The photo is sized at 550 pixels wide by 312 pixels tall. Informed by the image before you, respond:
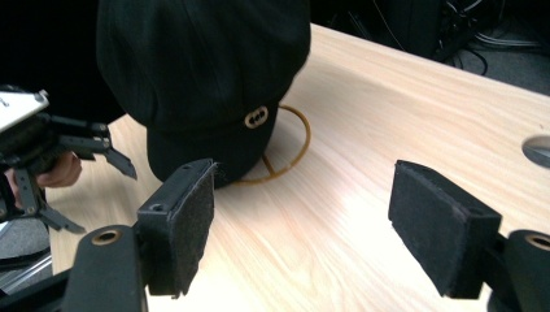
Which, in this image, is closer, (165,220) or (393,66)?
(165,220)

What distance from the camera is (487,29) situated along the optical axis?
146.0 centimetres

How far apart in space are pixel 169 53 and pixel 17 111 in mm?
165

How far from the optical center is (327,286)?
26.5 centimetres

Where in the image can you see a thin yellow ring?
(295, 146)

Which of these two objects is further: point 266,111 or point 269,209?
point 269,209

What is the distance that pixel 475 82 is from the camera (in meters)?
0.388

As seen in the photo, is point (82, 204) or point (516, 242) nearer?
point (516, 242)

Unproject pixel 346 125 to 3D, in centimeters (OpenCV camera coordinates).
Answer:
(10.1, -4.2, 39.4)

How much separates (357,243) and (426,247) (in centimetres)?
21.6

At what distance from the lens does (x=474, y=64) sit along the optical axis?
1376mm

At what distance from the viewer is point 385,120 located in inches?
15.01

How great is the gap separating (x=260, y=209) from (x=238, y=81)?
17.1 cm

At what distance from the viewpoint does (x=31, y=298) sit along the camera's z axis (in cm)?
5.6

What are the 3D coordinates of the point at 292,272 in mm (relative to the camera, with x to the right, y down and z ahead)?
(18, 116, 281)

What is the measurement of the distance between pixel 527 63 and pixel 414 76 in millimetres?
1336

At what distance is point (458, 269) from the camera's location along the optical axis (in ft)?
0.224

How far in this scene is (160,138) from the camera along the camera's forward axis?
289 mm
